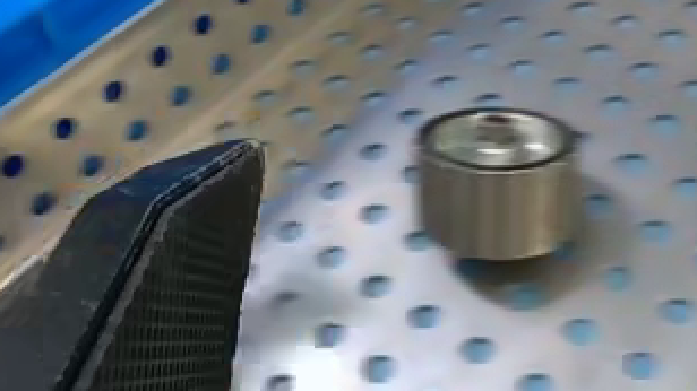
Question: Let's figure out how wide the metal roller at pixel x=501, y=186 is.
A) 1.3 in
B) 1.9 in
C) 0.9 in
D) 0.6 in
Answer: A

